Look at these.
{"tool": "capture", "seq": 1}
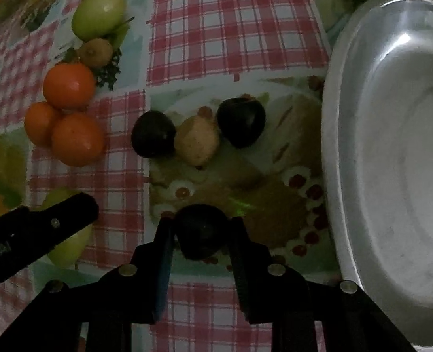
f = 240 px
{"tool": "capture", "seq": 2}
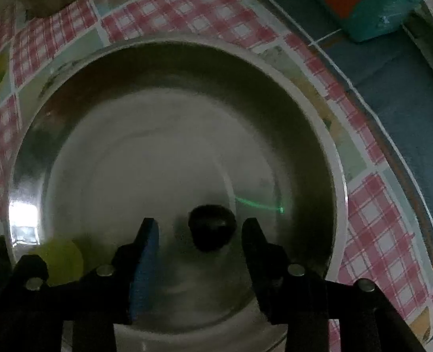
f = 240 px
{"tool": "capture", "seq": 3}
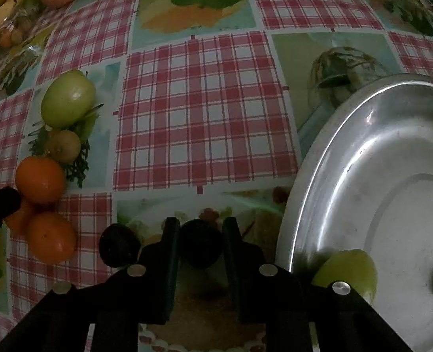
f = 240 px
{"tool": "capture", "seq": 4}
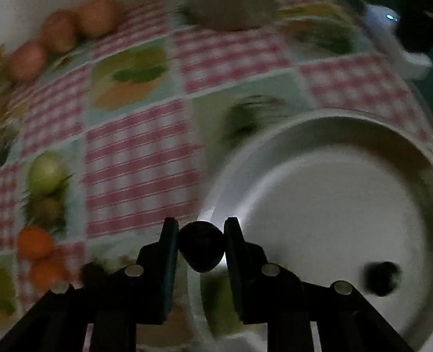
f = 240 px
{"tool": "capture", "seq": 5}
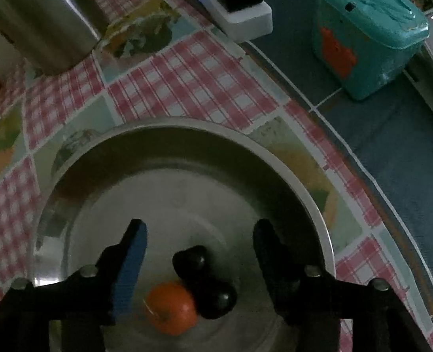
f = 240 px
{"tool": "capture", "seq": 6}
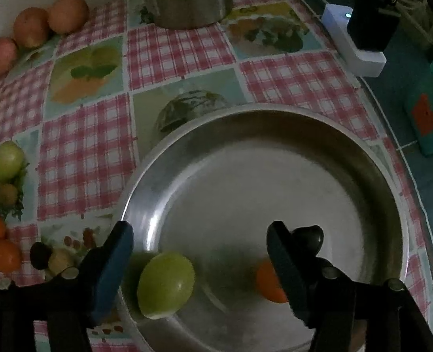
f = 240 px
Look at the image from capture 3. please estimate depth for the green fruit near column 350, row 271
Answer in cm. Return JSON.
{"estimate_cm": 9.8}
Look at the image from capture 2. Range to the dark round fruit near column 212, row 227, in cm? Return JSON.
{"estimate_cm": 13.2}
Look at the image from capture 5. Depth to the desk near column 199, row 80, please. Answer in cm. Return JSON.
{"estimate_cm": 20.8}
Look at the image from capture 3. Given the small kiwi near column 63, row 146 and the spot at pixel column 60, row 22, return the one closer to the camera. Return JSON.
{"estimate": "small kiwi near column 63, row 146"}
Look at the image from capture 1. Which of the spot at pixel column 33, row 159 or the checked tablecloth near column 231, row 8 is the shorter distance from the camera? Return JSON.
{"estimate": "checked tablecloth near column 231, row 8"}
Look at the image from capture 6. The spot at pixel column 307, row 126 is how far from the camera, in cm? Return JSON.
{"estimate_cm": 19.0}
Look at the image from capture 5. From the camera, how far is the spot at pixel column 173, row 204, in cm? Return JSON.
{"estimate_cm": 18.1}
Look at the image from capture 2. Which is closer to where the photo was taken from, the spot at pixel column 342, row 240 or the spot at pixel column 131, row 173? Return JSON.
{"estimate": "spot at pixel column 342, row 240"}
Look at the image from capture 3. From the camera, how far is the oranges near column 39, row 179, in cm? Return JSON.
{"estimate_cm": 13.4}
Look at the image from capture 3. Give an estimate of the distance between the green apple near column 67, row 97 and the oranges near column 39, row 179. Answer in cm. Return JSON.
{"estimate_cm": 6.4}
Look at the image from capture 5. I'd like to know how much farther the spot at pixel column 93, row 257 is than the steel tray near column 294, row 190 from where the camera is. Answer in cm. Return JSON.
{"estimate_cm": 4.1}
